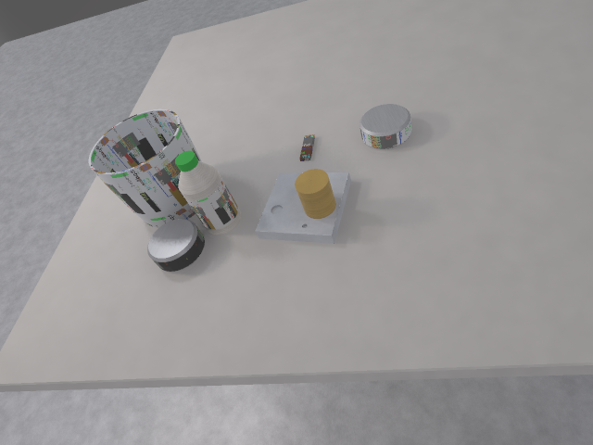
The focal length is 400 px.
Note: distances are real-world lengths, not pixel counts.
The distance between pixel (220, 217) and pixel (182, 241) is 0.068 m.
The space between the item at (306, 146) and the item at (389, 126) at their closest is 0.088 m.
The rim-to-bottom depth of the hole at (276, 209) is 0.004 m.
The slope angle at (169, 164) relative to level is 89 deg.
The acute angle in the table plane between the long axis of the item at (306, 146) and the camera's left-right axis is 81 deg.
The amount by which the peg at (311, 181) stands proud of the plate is 0.054 m.
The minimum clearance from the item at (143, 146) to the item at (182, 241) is 0.018 m.
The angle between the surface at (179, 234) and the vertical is 90 deg.
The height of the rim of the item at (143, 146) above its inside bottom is 0.134 m.
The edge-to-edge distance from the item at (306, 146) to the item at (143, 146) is 0.169 m.
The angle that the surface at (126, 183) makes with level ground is 89 deg.
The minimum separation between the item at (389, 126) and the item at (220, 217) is 0.243 m.
